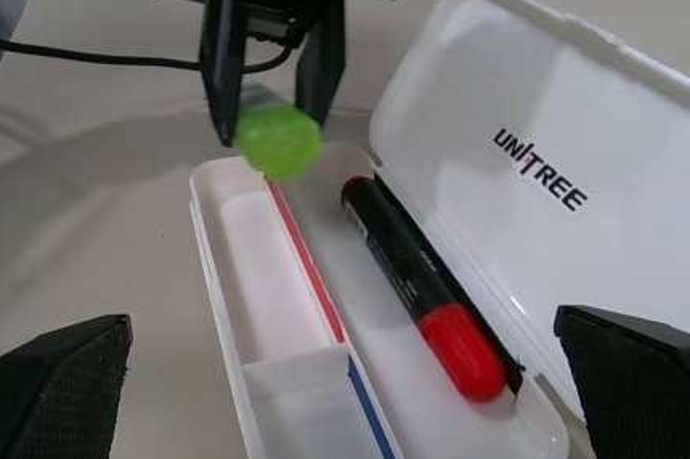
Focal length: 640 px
How wide is the green marker at (278,138) where the fingers would close on it, in m?
Answer: 0.034 metres
what is distance of the red marker at (462,349) to the camera
(Unit: m)
Answer: 0.206 metres
Looking at the picture, what's the actual width of the red marker at (462,349), in m?
Answer: 0.016 metres
